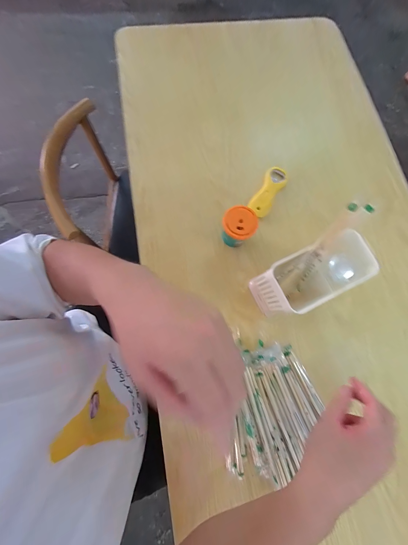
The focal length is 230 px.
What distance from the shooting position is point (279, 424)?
36.0cm

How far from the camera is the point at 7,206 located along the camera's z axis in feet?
4.00

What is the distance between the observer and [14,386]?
20.5 cm

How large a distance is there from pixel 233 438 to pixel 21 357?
340mm

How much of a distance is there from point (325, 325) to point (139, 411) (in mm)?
403

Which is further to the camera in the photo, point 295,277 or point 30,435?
point 295,277

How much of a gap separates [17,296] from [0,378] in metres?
0.09

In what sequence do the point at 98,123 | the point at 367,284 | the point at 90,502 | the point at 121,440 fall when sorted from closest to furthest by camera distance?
the point at 90,502 → the point at 121,440 → the point at 367,284 → the point at 98,123

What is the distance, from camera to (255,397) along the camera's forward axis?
0.38m

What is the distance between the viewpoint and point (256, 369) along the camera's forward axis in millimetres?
382

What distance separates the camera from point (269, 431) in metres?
0.36

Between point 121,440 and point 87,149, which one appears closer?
point 121,440

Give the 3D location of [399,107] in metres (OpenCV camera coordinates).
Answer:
(1.208, -1.015, 1.396)

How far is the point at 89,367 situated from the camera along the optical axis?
31.9 cm

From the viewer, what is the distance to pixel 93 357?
0.34 m

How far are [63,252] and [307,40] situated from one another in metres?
0.77

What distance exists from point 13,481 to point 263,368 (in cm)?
31.8

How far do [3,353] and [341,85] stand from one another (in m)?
0.85

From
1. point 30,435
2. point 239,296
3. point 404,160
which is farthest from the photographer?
point 404,160

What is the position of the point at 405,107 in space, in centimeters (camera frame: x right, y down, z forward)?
(124.7, -102.1, 140.1)

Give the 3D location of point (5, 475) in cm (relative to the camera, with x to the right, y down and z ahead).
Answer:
(-15.0, 15.3, 17.1)

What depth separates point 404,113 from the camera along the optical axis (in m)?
1.39

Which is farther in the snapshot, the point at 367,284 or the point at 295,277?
the point at 367,284
